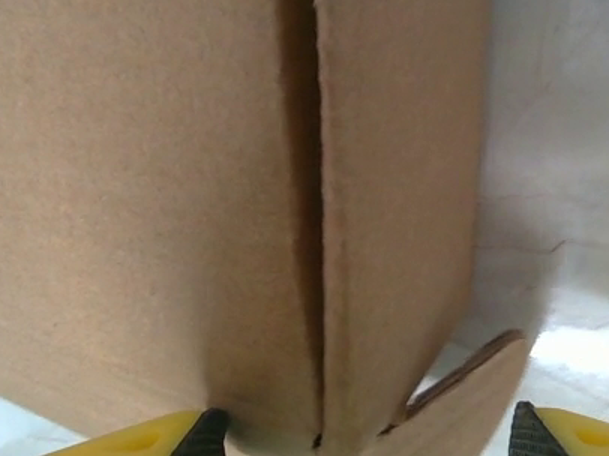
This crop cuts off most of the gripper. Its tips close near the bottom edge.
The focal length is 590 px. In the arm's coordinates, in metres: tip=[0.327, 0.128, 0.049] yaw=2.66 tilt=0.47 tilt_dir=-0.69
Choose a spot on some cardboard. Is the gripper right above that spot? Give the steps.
Cardboard: at (185, 81)
Where the gripper would land: (365, 440)
Offset right in the image ≈ -0.020 m
Offset up in the image ≈ 0.056 m
Image right, in the arm's axes = (cos(yaw), sin(yaw)) = (cos(2.66), sin(2.66)) = (-0.886, 0.463)
Image up, in the arm's axes = (-sin(yaw), cos(yaw)) = (-0.463, -0.886)
Move = offset right × image right + offset up × image up = -0.020 × (-0.886, 0.463) + 0.056 × (-0.463, -0.886) = (-0.008, -0.059) m
Target = tip + move = (0.327, 0.128) + (-0.008, -0.059) = (0.319, 0.069) m
Length of the move = √((-0.008)² + (-0.059)²) = 0.060 m
Lined up (within 0.02 m)? 0.060 ≥ 0.02, so no
